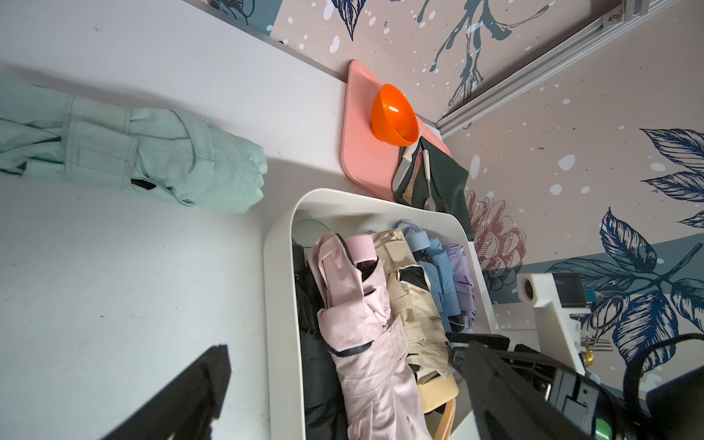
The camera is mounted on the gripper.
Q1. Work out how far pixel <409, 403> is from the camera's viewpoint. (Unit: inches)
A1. 7.4 in.

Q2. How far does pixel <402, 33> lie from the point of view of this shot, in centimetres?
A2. Approximately 48.6 cm.

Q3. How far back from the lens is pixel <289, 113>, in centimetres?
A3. I'd say 35.5 cm.

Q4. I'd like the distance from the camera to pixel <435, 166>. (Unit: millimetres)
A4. I'd say 604 mm.

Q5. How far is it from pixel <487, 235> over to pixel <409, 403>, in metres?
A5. My estimate is 0.633 m.

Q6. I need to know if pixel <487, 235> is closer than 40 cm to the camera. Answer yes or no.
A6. no

